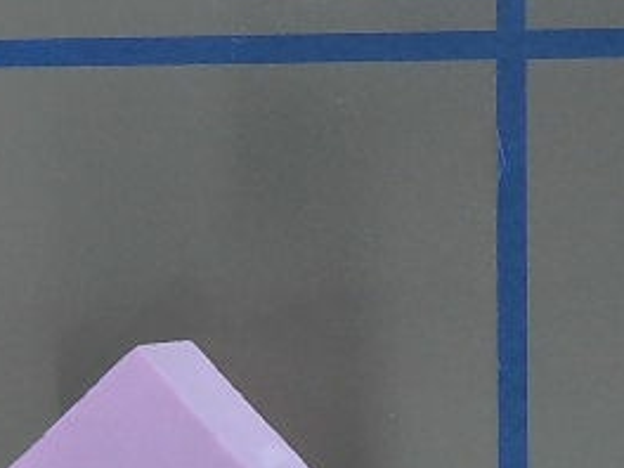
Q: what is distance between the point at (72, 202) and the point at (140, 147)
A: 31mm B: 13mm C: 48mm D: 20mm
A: A
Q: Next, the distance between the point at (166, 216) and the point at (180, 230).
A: 7mm
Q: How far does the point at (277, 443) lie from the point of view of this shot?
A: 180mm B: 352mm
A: B
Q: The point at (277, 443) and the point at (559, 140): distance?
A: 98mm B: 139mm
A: B
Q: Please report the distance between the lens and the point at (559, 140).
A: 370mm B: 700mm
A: A
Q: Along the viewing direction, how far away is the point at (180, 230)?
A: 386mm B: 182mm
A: A
